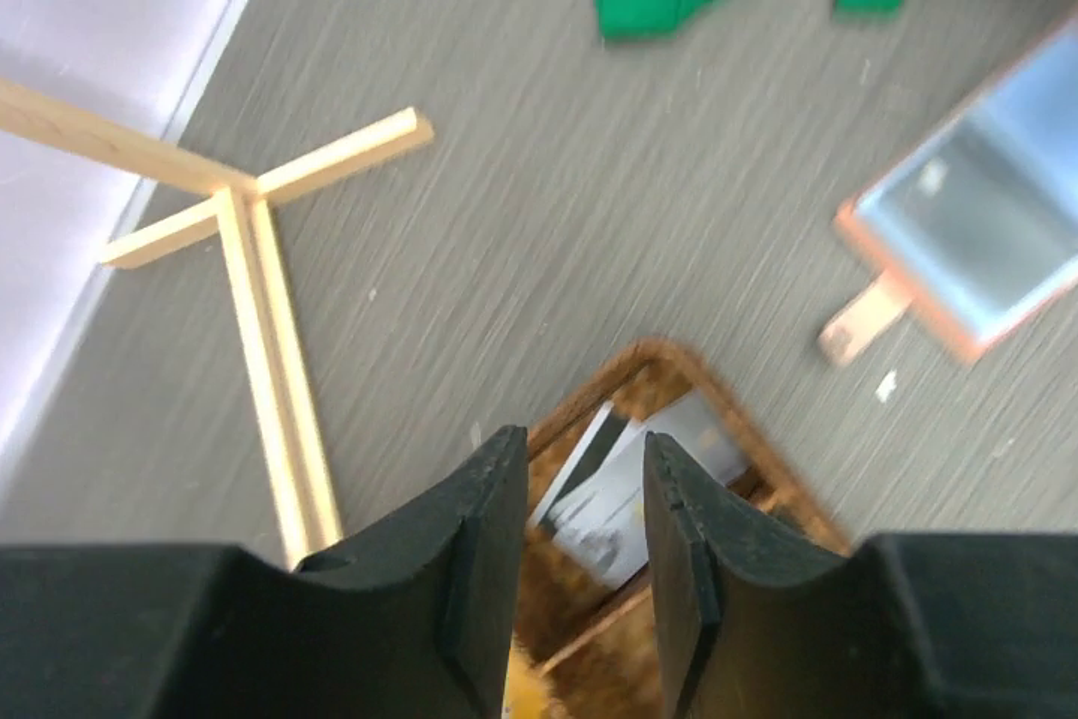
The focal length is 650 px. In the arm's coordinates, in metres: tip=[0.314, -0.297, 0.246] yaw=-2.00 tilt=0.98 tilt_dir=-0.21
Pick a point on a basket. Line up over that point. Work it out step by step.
Basket: pixel (613, 692)
Spot straight below the gripper: (710, 424)
Offset right in the picture ≈ -0.053 m
Offset up in the picture ≈ -0.147 m
Picture right, in the arm's axes = (cos(yaw), sin(yaw)) = (cos(-2.00), sin(-2.00)) = (-0.416, -0.909)
Picture up, in the arm's axes = (-sin(yaw), cos(yaw)) = (0.909, -0.416)
Move = offset right × picture right + offset up × picture up = -0.053 × (-0.416, -0.909) + (-0.147) × (0.909, -0.416) = (-0.112, 0.109) m
New position = tip + move = (0.314, -0.297) + (-0.112, 0.109) = (0.202, -0.188) m
Distance to move = √((-0.112)² + 0.109²) = 0.156 m
Already lined up (within 0.02 m)? 0.156 ≥ 0.02, so no
